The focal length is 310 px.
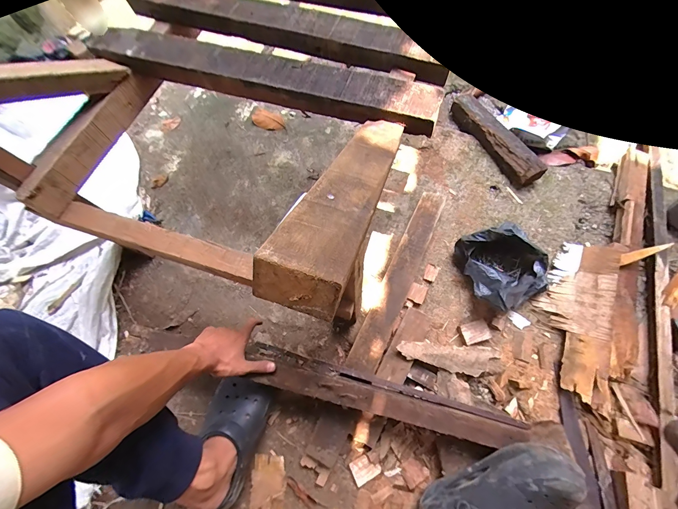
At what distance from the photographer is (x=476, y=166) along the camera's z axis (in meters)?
0.807

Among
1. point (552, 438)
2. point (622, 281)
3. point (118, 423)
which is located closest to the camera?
point (118, 423)

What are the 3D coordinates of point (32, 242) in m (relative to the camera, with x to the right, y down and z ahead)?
(-0.729, -0.029, 0.733)

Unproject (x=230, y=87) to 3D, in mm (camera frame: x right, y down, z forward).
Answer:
(-179, -273, 505)

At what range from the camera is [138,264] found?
2.514 feet

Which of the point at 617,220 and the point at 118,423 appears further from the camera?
the point at 617,220

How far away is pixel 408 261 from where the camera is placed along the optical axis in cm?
68.5

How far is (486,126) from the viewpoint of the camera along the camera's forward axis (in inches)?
31.75

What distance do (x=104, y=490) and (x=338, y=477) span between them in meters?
0.464

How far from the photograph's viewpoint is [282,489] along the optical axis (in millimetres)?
590

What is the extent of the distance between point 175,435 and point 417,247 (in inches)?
22.06

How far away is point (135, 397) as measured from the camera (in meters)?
0.296

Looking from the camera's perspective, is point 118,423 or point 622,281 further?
point 622,281

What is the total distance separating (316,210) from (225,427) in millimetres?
491

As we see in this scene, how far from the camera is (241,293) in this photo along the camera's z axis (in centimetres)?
72.9

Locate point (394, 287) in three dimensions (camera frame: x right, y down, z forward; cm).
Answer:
(12.1, 7.2, 66.6)

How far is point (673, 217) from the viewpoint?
27.23 inches

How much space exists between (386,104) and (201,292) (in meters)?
0.586

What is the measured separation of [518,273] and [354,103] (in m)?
0.519

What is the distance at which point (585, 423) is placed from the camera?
0.605 m

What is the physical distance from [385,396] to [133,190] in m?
0.797

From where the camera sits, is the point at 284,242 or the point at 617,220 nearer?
the point at 284,242

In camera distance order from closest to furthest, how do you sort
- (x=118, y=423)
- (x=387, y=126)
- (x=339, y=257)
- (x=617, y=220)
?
(x=339, y=257), (x=118, y=423), (x=387, y=126), (x=617, y=220)
